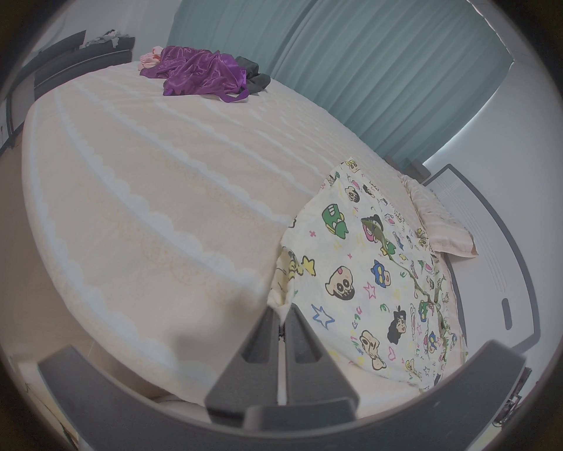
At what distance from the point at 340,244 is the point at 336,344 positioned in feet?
0.358

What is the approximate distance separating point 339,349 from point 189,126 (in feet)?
1.080

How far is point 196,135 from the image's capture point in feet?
0.577

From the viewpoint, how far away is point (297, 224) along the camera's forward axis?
0.158 metres

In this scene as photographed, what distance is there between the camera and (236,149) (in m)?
0.197

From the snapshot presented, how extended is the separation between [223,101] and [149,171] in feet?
0.903

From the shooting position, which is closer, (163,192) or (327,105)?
(163,192)

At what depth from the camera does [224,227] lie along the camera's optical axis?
0.130m

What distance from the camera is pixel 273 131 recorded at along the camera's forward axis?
0.287 meters

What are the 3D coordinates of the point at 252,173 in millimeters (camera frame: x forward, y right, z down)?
(185, -35, -66)

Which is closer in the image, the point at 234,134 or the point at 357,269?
the point at 357,269

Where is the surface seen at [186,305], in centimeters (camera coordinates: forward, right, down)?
(8.5, -6.3, 5.3)

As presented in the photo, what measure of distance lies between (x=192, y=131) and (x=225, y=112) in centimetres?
11.4

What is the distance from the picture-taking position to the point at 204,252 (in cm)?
11.0

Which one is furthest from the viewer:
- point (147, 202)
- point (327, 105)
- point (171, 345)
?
point (327, 105)

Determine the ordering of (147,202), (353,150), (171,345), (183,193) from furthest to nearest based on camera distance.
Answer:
(353,150)
(183,193)
(147,202)
(171,345)

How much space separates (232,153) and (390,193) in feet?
1.917

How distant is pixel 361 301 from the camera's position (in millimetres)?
151

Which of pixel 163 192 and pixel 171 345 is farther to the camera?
pixel 163 192

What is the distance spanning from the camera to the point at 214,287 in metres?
0.100

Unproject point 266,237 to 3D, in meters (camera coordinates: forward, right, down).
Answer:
(0.146, -0.013, 0.011)

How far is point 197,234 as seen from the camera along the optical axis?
0.114 metres

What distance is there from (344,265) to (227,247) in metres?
0.128
